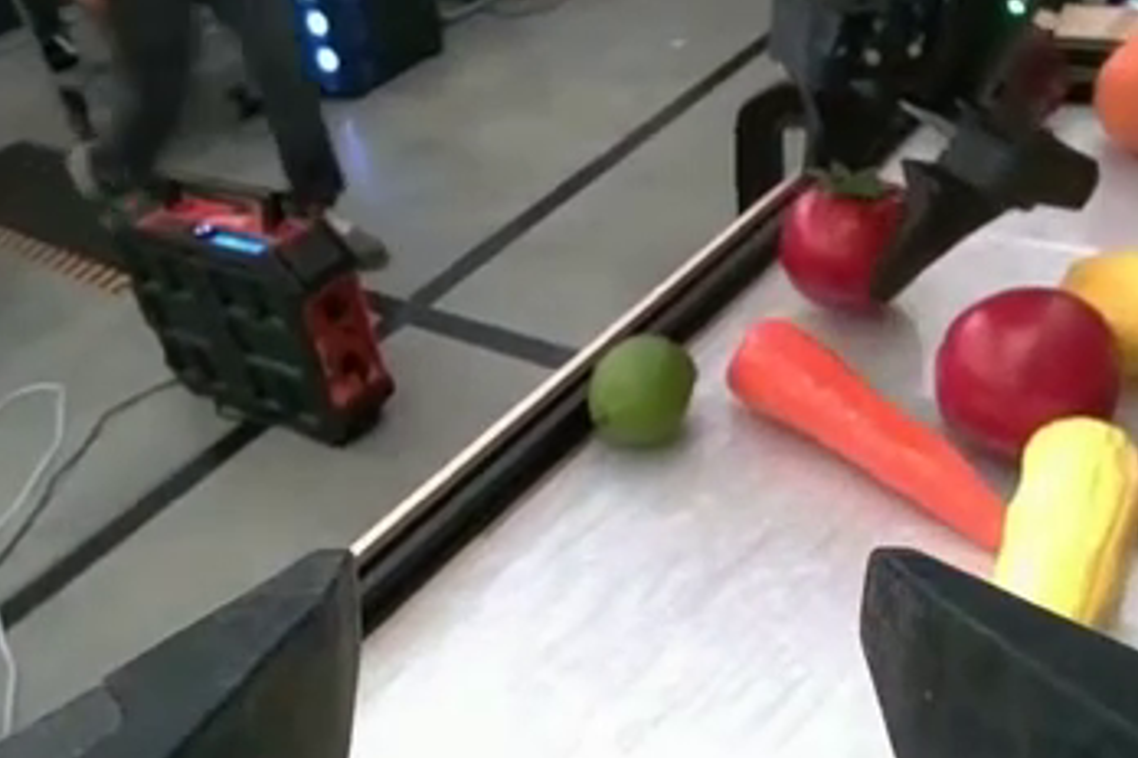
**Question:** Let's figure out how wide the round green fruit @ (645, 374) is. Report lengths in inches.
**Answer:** About 2 inches.

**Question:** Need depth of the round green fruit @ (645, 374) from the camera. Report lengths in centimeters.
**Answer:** I'd estimate 47 centimeters.

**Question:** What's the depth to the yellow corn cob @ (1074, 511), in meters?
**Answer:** Roughly 0.36 meters from the viewpoint.

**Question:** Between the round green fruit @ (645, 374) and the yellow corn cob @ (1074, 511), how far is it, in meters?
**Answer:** The distance is about 0.18 meters.

